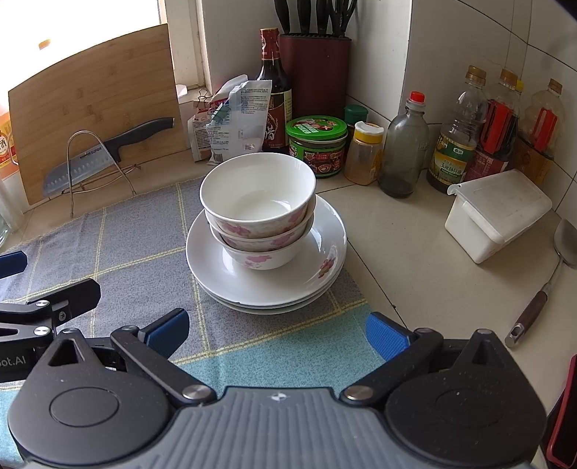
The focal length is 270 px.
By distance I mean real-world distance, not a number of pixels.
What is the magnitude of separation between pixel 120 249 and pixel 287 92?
358 mm

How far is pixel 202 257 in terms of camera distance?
0.295m

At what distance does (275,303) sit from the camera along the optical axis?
0.770 ft

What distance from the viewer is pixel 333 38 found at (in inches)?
14.49

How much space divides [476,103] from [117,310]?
0.556 metres

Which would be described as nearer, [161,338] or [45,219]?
[161,338]

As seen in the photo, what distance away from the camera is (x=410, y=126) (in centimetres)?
32.5

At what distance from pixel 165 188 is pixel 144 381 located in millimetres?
437

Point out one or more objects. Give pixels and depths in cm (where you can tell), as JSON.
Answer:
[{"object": "grey checked cloth", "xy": [133, 262], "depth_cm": 31.9}, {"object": "dark sauce bottle", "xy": [276, 92], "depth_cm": 41.0}, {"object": "white lidded box", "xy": [498, 214], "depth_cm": 26.6}, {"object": "green-lidded jar", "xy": [318, 143], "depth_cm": 39.4}, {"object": "spatula", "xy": [546, 289]}]

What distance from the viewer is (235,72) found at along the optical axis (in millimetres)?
461

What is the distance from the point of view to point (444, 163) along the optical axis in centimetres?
37.3

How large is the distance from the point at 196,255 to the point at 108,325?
0.136 meters

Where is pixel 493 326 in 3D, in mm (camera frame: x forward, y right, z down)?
(240, 241, 103)

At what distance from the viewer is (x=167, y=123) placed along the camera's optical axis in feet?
1.306

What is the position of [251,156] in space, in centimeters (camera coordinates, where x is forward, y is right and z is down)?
(28.4, -3.9, -8.3)

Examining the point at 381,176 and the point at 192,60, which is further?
the point at 192,60

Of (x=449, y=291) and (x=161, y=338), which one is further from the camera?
(x=449, y=291)

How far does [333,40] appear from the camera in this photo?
36.9cm
